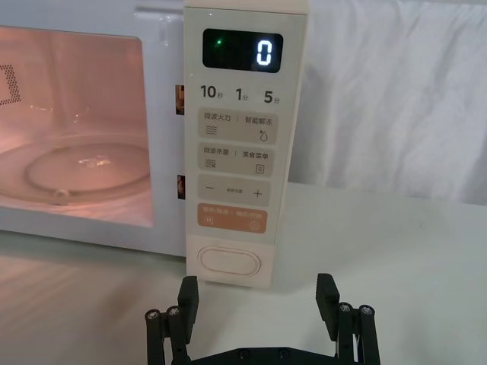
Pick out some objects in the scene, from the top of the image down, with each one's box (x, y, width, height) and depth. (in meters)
1. white curtain: [290, 0, 197, 205]; 0.522 m
2. white microwave oven: [0, 0, 306, 267]; 0.549 m
3. round glass turntable plate: [0, 135, 150, 70]; 0.408 m

